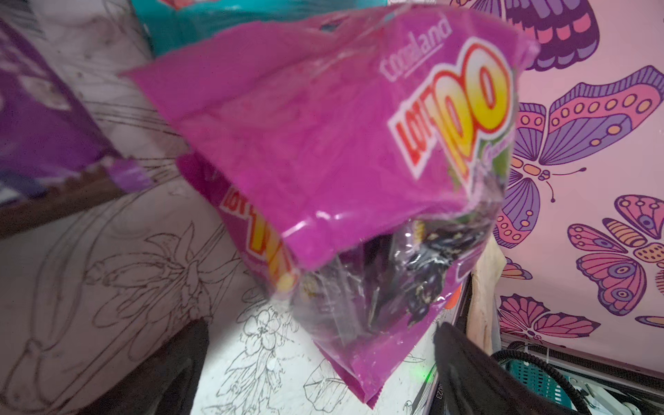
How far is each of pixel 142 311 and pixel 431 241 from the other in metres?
0.110

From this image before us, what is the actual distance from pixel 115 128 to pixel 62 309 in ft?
0.184

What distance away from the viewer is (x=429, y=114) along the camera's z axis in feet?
0.209

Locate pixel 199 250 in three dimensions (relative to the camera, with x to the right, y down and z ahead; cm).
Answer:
(-5.1, 1.9, 9.9)

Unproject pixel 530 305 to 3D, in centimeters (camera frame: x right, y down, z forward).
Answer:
(44.1, 20.1, 48.6)

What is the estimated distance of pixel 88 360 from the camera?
7.4 centimetres

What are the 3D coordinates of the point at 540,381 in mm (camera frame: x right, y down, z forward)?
(258, 195, 272)

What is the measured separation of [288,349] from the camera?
0.130 metres

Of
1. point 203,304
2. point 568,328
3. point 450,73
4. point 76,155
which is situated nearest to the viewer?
point 76,155

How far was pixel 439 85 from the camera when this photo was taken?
2.72 inches

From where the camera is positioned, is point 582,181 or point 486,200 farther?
point 582,181

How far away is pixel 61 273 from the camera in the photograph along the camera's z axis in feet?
0.232

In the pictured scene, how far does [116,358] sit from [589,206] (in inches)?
22.33

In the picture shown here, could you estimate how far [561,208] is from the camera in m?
0.384

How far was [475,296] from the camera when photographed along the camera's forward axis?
0.347m

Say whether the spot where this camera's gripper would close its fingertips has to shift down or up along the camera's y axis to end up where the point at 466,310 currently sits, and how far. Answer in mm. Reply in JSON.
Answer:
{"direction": "down", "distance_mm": 101}

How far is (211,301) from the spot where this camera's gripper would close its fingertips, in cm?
4.9

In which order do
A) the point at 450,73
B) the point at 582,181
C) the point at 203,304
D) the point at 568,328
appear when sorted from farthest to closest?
the point at 568,328, the point at 582,181, the point at 203,304, the point at 450,73

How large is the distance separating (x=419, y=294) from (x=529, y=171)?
1.391ft

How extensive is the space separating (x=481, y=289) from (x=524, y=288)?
0.191 metres

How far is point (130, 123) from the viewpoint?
83 mm

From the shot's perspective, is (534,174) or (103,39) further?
(534,174)

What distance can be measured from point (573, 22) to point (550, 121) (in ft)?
0.376

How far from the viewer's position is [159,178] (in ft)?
0.292

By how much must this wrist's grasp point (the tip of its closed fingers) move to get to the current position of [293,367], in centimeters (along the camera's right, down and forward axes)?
(-1.6, 3.7, 3.7)

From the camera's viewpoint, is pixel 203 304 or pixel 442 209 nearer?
pixel 442 209

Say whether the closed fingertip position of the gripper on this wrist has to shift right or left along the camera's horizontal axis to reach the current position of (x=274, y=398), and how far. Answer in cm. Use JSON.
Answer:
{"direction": "left", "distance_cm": 2.5}
